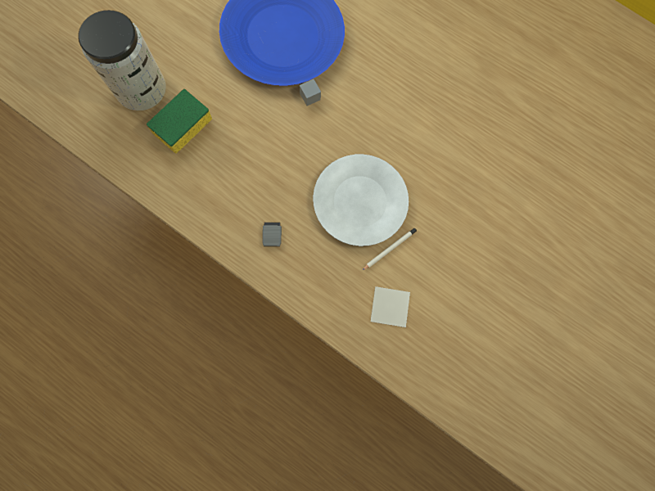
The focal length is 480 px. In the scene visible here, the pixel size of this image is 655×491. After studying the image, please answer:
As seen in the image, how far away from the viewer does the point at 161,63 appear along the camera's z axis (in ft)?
2.73

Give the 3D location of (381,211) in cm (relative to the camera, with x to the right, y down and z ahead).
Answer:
(8.9, -5.6, 78.6)

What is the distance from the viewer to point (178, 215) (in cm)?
77.4

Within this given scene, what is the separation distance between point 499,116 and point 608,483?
602 mm

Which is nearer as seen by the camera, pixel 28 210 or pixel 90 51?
pixel 90 51

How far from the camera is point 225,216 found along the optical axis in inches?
30.59

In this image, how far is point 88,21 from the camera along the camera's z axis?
67.8 centimetres

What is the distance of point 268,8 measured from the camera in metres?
0.86

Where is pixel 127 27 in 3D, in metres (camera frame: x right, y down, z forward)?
(-0.282, -0.308, 0.678)

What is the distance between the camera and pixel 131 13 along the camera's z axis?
2.788 feet

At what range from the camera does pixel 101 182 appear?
1.57 m

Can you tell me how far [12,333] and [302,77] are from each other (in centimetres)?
124.7

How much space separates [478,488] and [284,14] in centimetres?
136.8

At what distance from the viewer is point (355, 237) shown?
765 millimetres

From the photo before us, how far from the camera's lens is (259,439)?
1.43 meters

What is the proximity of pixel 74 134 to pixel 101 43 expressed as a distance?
0.625ft

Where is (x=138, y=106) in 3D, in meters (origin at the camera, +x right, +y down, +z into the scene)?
(-0.311, -0.229, 0.792)

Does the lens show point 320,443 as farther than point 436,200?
Yes

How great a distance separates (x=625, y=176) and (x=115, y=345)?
1389 mm

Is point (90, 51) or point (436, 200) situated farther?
point (436, 200)

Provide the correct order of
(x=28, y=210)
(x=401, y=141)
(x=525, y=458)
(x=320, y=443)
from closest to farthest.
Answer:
(x=525, y=458), (x=401, y=141), (x=320, y=443), (x=28, y=210)

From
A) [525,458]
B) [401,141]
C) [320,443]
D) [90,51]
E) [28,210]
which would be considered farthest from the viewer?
[28,210]

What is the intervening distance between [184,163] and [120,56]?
18.5 cm
